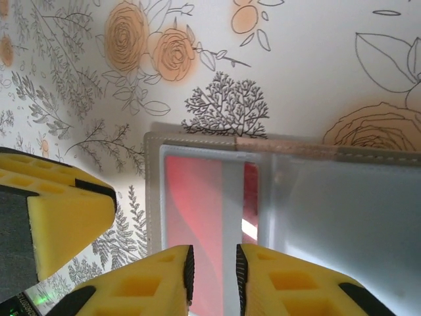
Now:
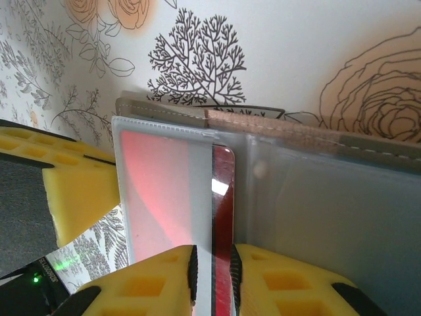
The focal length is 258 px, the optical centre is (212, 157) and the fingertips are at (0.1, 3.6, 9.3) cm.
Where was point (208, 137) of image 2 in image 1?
[241, 158]
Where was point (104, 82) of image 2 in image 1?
[136, 119]
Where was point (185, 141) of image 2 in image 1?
[220, 161]
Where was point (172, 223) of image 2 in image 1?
[206, 234]
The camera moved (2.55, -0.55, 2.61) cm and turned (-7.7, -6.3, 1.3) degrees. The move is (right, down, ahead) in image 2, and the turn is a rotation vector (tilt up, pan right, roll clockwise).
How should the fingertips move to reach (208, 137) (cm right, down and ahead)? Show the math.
Match in image 1: (241, 158)
Lens distortion: small
Corrected for the turn = (241, 158) rotated by (7.7, 6.3, -1.3) degrees = (270, 122)
Shift in x = 270 - 208 = 62 px
Pixels from centre = 270 - 212 = 58 px
Depth = (focal length * move right - pixels from centre * move ahead) / shift = (258 * 2.55 - 58 * 2.61) / 62 = (657.9 - 151.38) / 62 = 506.52 / 62 = 8.2 cm
Right of the camera = (x - centre x) * depth / focal length = (208 - 212) * 8.2 / 258 = -0.1 cm
Down from the camera = (y - centre y) * depth / focal length = (137 - 157) * 8.2 / 258 = -0.6 cm
Offset = (right, down, depth) - fingertips = (-0.1, -0.6, 8.2) - (0.1, 3.6, 9.3) = (-0.2, -4.2, -1.1) cm
Between the fingers? no
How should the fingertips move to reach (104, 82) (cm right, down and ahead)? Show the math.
Match in image 1: (136, 119)
Lens distortion: small
Corrected for the turn = (136, 119) rotated by (7.7, 6.3, -1.3) degrees = (163, 86)
Shift in x = 163 - 104 = 59 px
Pixels from centre = 163 - 212 = -49 px
Depth = (focal length * move right - pixels from centre * move ahead) / shift = (258 * 2.55 - (-49) * 2.61) / 59 = (657.9 - (-127.89)) / 59 = 785.79 / 59 = 13.3 cm
Right of the camera = (x - centre x) * depth / focal length = (104 - 212) * 13.3 / 258 = -5.6 cm
Down from the camera = (y - centre y) * depth / focal length = (82 - 157) * 13.3 / 258 = -3.9 cm
Offset = (right, down, depth) - fingertips = (-5.6, -3.9, 13.3) - (0.1, 3.6, 9.3) = (-5.7, -7.5, 4.0) cm
Between the fingers? no
